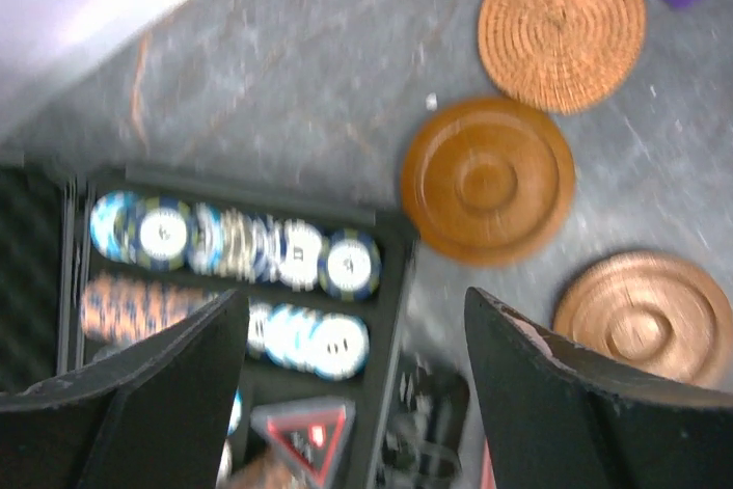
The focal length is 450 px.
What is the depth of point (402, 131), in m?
0.30
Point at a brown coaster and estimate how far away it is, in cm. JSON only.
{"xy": [559, 36], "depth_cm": 27.4}
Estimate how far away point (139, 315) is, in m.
0.27
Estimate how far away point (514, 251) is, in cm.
29.3
